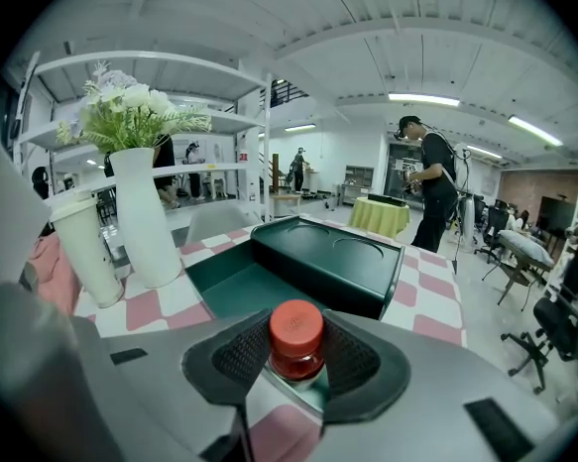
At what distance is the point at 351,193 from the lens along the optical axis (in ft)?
14.489

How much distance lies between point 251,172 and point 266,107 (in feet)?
2.394

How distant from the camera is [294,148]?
5070 millimetres

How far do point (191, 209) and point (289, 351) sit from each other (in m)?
1.701

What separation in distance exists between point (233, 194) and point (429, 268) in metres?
4.356

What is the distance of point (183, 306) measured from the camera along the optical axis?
0.192 metres

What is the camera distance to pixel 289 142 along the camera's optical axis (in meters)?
5.103

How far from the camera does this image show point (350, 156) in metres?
4.123

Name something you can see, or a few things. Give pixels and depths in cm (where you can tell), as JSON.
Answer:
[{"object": "open box", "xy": [237, 282], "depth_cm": 24.9}, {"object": "small bottle", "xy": [295, 333]}]

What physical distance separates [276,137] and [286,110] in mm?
1369

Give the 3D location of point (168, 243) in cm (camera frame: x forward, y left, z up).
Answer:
(23.2, 22.0, -2.1)

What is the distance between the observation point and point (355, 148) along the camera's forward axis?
3.968m

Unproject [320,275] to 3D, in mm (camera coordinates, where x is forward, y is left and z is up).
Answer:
(186, -41, -57)

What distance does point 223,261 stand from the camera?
0.241 m

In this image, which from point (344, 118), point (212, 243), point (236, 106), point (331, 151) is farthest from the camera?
point (331, 151)

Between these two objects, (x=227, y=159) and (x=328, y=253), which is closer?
(x=328, y=253)

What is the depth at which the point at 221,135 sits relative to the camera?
1.567m

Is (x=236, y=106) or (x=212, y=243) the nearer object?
(x=212, y=243)
